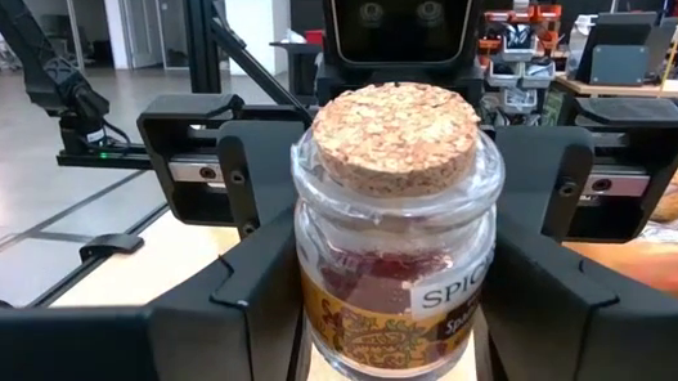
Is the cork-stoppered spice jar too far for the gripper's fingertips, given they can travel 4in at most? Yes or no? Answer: No.
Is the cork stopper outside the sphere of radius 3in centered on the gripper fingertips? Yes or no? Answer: No.
